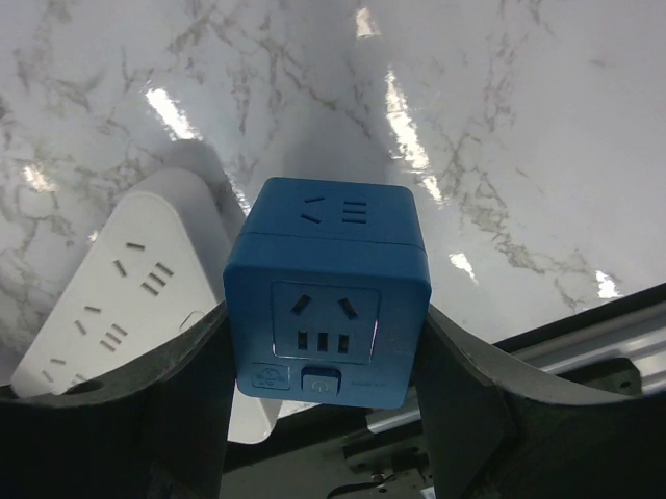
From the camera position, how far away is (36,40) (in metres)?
0.148

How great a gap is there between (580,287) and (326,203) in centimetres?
16.4

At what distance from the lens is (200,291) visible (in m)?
0.166

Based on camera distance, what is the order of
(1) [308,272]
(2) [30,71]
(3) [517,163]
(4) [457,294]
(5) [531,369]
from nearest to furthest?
(5) [531,369] → (1) [308,272] → (2) [30,71] → (3) [517,163] → (4) [457,294]

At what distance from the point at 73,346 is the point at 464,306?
0.198 meters

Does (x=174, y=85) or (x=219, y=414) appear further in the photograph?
(x=174, y=85)

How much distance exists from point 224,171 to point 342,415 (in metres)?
0.192

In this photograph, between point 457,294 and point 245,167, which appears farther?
point 457,294

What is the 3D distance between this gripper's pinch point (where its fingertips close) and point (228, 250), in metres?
0.058

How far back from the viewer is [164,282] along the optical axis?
0.165 metres

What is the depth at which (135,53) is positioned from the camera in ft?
0.497

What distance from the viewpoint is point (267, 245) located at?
119 millimetres

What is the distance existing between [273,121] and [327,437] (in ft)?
0.726

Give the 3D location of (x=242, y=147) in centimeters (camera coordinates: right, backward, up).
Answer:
(-3.7, -17.3, 4.4)

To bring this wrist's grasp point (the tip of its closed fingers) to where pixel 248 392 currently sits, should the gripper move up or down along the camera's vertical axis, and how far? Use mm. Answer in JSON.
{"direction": "down", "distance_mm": 28}

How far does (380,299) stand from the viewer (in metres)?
0.114

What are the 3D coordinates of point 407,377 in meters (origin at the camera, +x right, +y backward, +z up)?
(0.025, -0.131, -0.041)

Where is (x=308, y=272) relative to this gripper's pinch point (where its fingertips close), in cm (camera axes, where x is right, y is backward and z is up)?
(-0.4, 3.8, 1.5)

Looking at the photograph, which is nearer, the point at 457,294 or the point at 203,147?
the point at 203,147

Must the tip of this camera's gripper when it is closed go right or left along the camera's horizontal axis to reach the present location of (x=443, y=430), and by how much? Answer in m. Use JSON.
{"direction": "right", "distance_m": 0.030}

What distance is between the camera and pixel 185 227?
0.509 ft

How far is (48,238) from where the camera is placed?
7.58 inches

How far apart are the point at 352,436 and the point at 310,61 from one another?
242 mm

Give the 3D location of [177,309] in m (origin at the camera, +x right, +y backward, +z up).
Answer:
(-0.064, -0.170, -0.025)

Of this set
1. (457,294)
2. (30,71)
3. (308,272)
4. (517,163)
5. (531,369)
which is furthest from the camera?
(457,294)

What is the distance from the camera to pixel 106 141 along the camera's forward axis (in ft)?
0.554

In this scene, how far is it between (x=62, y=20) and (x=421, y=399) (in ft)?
0.593
